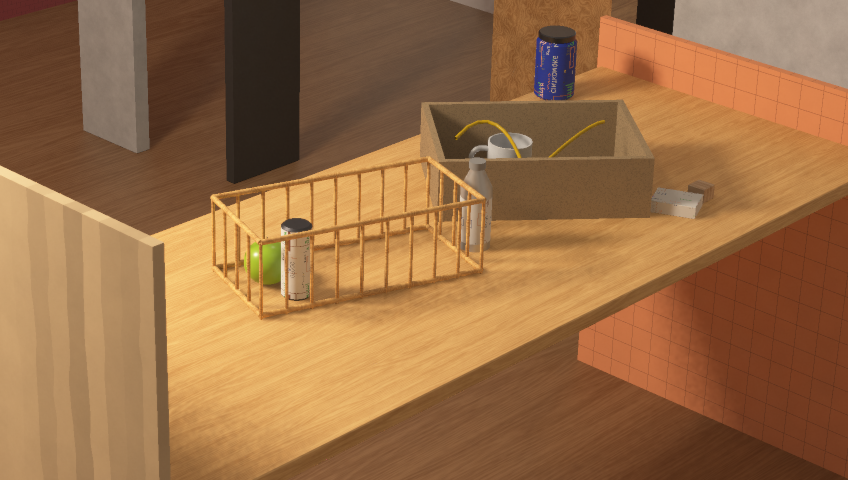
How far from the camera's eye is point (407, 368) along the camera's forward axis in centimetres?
330.0

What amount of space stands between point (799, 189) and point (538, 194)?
1.798 ft

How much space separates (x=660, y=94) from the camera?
445.2 centimetres

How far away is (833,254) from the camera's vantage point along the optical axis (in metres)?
4.317

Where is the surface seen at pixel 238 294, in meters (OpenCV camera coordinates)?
(-0.314, 0.092, 3.504)

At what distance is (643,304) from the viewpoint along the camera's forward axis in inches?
186.04

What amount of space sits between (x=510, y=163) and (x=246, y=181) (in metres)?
2.155

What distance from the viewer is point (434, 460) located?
4.485 metres

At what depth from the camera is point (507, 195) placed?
3810 millimetres

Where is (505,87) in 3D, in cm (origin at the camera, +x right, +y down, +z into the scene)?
(23.1, -43.2, 585.9)

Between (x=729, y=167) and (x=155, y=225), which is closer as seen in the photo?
(x=729, y=167)

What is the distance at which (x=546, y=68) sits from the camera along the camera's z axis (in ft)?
14.317

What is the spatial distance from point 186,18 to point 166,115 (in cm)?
90.6

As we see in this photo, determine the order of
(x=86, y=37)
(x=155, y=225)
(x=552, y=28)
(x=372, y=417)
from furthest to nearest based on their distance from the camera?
(x=86, y=37), (x=155, y=225), (x=552, y=28), (x=372, y=417)

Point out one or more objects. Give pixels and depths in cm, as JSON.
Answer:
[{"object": "box", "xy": [676, 203], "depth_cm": 386.4}]

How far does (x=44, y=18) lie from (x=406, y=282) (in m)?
3.808

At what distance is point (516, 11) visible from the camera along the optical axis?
5745mm

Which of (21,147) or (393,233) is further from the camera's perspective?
(21,147)
